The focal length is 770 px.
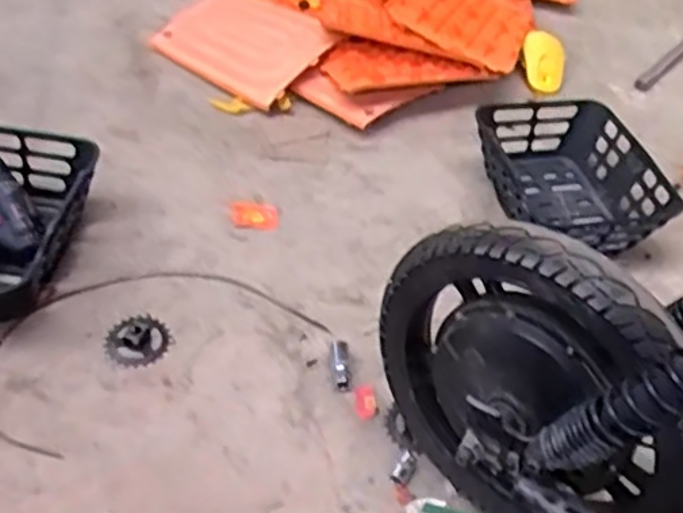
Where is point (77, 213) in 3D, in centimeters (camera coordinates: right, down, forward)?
(-39.6, -6.5, 117.1)

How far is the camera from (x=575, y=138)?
54.63 inches

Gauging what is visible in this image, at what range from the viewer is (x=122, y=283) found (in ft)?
3.643

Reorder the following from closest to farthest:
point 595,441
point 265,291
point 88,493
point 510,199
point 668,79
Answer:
point 595,441, point 88,493, point 265,291, point 510,199, point 668,79

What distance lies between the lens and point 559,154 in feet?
4.595

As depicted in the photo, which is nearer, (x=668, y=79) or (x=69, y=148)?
(x=69, y=148)

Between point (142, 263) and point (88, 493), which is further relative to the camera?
point (142, 263)

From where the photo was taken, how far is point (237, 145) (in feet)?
4.375

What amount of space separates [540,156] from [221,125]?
0.575 m

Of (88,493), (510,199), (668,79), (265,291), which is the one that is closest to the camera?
(88,493)

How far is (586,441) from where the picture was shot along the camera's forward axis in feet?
2.046

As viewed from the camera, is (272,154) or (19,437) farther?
(272,154)

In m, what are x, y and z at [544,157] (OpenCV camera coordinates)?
(0.370, -0.180, 1.398)

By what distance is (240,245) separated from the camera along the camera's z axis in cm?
114.7

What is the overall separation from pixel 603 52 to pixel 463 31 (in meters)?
0.381

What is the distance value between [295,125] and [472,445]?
2.628 feet

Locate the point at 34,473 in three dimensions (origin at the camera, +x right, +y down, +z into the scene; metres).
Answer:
(-0.362, 0.255, 0.923)

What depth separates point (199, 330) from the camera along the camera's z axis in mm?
1068

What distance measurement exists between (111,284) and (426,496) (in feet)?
1.735

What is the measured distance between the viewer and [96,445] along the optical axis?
3.155ft

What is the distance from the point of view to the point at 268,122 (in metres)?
1.379

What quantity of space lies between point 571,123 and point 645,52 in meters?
0.472

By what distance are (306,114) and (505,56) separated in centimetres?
41.0
